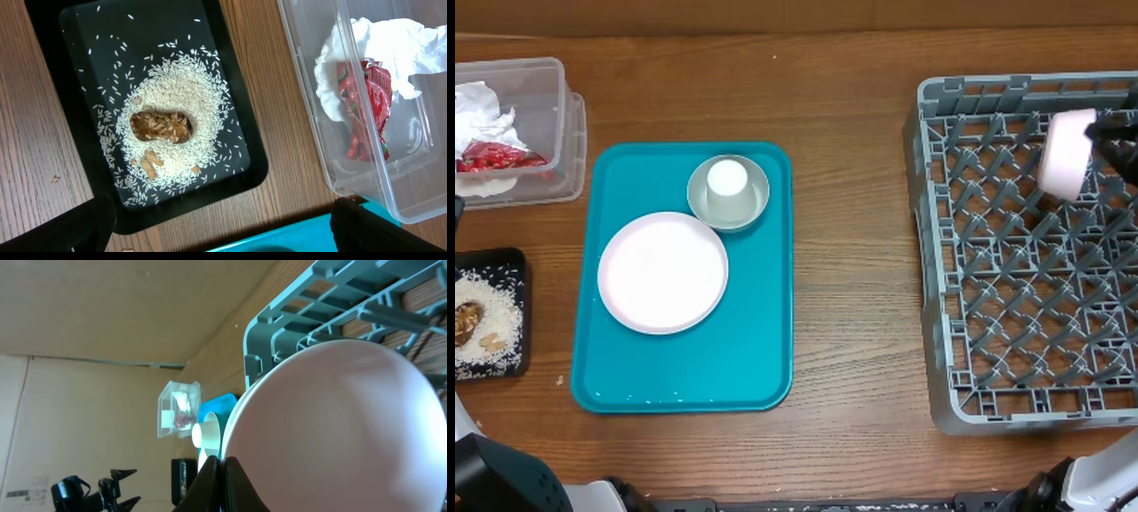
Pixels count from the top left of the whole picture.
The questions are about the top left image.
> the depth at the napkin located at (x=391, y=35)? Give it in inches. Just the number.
11.6
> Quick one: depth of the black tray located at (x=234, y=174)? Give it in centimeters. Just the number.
29.3
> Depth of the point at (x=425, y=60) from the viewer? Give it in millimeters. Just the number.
298
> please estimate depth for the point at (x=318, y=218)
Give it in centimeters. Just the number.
31.1
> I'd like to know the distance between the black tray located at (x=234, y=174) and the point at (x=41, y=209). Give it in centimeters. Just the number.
22.6
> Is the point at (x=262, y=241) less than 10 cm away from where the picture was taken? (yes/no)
no
